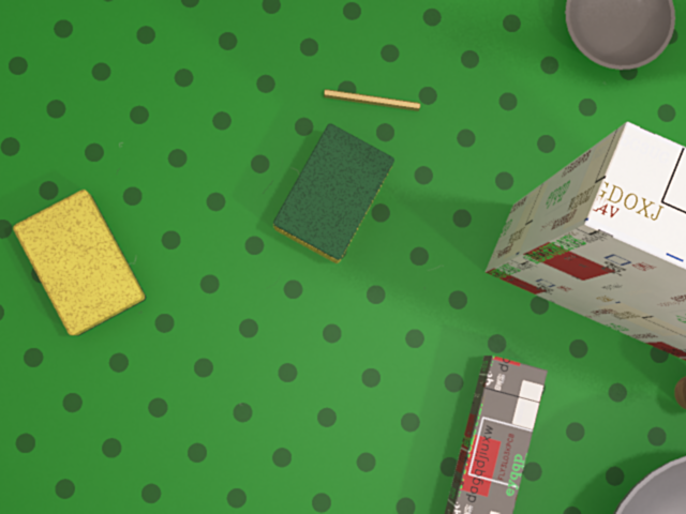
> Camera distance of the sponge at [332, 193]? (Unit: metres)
0.781 metres
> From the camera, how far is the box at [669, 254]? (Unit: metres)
0.531 metres
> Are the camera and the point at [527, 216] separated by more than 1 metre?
No
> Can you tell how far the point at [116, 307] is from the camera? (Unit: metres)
0.773 metres
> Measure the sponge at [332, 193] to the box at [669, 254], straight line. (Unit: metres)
0.307 metres
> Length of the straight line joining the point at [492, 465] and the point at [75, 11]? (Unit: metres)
0.468 metres
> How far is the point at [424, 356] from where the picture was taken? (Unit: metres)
0.805 metres
